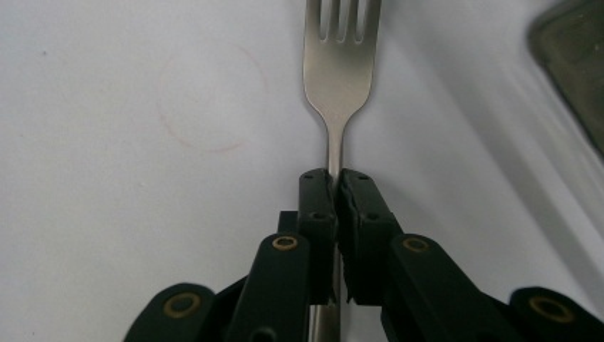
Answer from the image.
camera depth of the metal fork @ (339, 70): 8.7 cm
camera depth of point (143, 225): 11.2 cm
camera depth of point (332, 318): 9.2 cm
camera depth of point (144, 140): 11.0 cm
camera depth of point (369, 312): 9.8 cm
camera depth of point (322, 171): 9.4 cm
